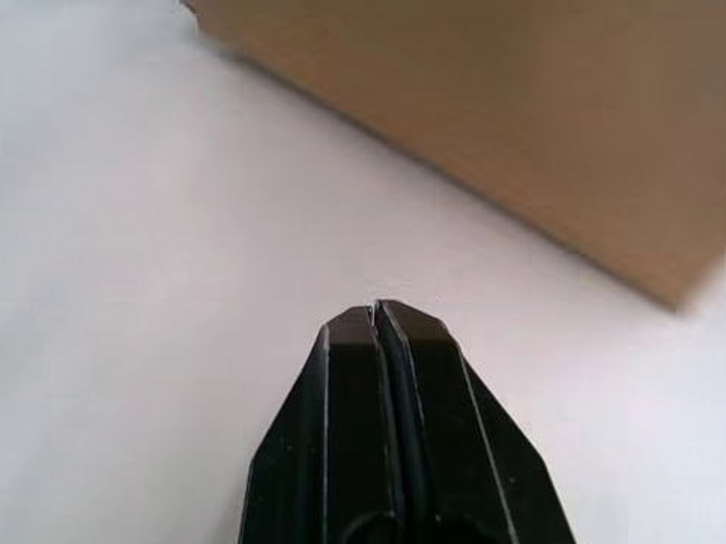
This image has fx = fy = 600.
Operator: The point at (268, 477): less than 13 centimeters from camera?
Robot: Yes
